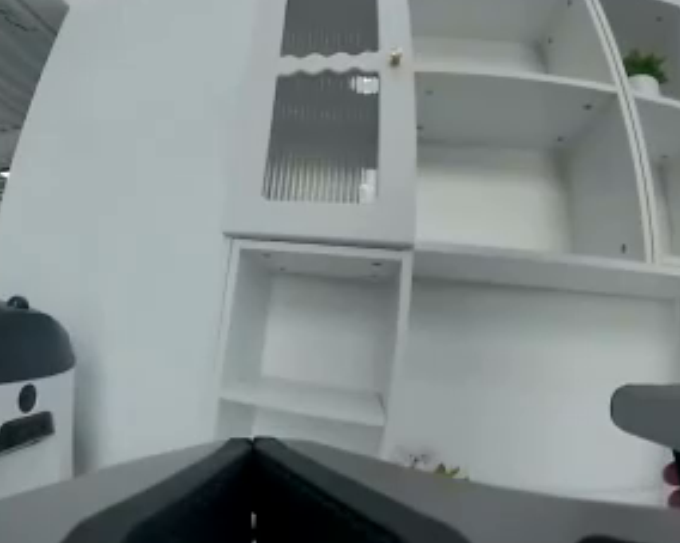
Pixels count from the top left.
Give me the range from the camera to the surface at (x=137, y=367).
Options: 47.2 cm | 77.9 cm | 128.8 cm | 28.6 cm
77.9 cm
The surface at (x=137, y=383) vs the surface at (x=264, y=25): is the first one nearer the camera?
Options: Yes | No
No
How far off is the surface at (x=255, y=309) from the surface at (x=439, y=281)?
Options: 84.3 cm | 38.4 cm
38.4 cm
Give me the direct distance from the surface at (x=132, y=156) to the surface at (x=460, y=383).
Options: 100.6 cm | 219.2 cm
100.6 cm
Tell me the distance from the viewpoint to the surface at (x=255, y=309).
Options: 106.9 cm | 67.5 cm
67.5 cm
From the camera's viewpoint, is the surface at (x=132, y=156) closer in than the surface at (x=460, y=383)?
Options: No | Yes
No
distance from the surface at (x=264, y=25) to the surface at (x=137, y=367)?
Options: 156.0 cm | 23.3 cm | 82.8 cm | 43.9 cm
82.8 cm
